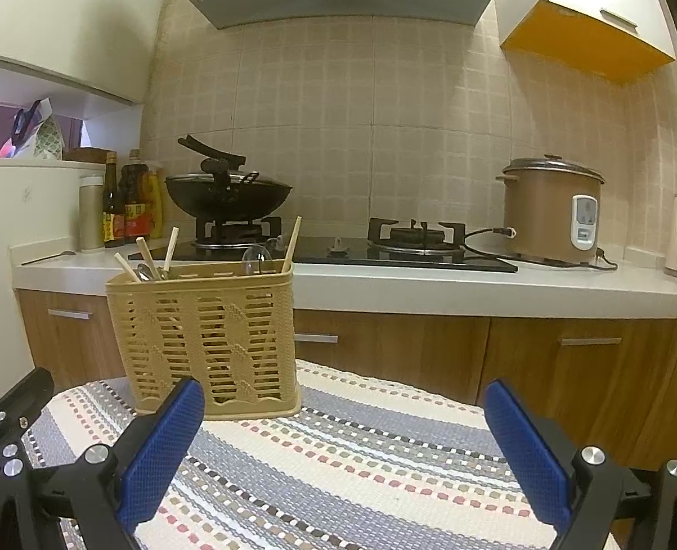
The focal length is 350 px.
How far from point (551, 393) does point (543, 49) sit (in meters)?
1.051

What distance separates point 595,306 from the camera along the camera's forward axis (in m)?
0.444

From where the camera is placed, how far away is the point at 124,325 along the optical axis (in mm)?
282

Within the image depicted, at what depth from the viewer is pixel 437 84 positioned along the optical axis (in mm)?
937

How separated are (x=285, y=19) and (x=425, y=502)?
1282 millimetres

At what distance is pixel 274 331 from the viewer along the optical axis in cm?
30.2

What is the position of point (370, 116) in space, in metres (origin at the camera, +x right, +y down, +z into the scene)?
(0.094, -0.487, 0.979)

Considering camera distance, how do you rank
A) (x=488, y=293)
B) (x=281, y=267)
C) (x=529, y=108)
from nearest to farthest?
1. (x=281, y=267)
2. (x=488, y=293)
3. (x=529, y=108)

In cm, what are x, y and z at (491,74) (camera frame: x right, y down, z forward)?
(49.0, -65.7, 90.8)

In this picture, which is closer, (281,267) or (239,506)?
(239,506)

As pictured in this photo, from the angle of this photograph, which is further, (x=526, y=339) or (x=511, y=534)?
(x=526, y=339)

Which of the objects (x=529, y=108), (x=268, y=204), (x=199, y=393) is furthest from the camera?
(x=529, y=108)

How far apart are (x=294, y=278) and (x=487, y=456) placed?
0.328m

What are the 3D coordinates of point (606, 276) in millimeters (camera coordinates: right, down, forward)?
(538, -2, 543)

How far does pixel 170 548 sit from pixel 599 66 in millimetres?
1503

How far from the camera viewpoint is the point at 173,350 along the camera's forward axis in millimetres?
290

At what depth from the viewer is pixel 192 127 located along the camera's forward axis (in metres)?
1.028

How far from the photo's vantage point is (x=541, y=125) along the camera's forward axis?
0.923m

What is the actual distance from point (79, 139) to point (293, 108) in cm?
91.3

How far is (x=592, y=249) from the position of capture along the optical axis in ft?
2.135

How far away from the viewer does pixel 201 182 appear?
0.645 meters

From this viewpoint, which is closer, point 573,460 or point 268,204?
point 573,460

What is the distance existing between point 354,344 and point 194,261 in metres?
0.310
